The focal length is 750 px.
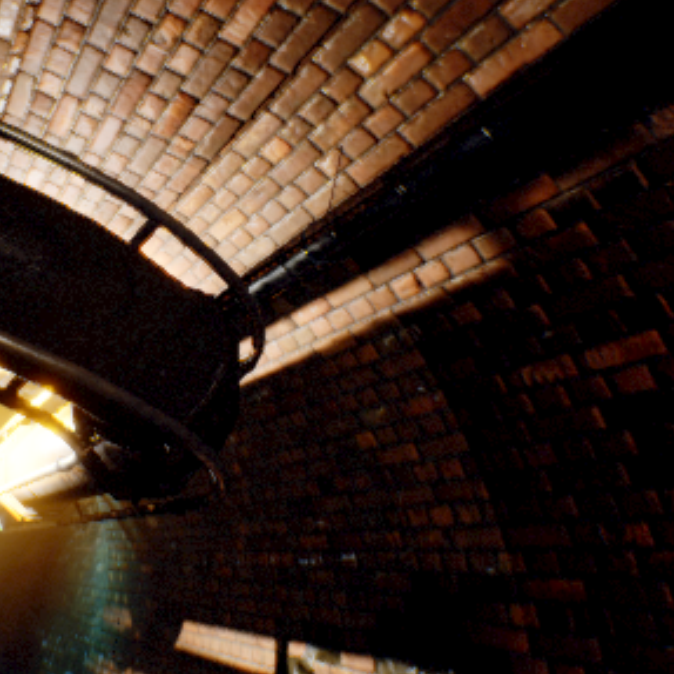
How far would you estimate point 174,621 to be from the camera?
592cm

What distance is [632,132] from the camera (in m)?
2.17

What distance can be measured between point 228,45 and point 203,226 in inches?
51.0

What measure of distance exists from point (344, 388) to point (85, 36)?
79.1 inches

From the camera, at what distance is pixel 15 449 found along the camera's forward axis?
4.24 meters

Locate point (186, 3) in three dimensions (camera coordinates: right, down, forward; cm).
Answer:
(-45, -101, 214)

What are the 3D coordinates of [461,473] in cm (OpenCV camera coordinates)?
(46, 53, 327)

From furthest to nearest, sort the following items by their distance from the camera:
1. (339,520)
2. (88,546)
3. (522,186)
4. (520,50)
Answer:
(88,546) → (339,520) → (522,186) → (520,50)

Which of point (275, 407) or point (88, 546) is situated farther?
point (88, 546)

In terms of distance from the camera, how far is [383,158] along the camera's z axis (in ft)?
8.77

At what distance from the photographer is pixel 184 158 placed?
9.44 ft

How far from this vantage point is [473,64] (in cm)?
225

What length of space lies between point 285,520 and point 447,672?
1377mm

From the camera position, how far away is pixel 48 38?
2350 millimetres

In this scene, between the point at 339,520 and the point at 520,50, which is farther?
the point at 339,520

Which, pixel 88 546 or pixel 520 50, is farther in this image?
pixel 88 546

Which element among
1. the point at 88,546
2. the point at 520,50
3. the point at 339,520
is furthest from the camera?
the point at 88,546

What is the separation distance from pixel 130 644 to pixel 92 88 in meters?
5.52

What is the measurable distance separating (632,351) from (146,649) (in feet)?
17.0

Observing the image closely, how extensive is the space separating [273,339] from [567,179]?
1.85 m

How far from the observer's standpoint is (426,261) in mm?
2902

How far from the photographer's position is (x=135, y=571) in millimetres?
6758

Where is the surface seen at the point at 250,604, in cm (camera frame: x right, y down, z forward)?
(-59, 167, 492)
